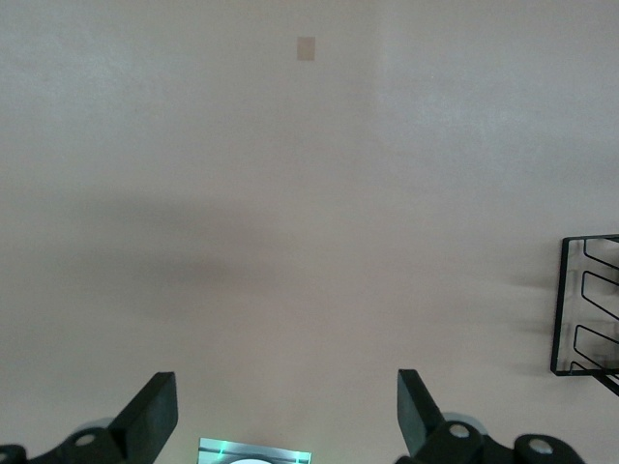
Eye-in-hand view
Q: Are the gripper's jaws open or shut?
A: The jaws are open, with a wide gap between them.
Q: From the camera, how far is the point at pixel (581, 309)? Give it in mm.
A: 577
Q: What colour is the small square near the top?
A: Beige or light tan
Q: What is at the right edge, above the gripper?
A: It is a black wire rack or frame with bent metal bars, only partly in view.
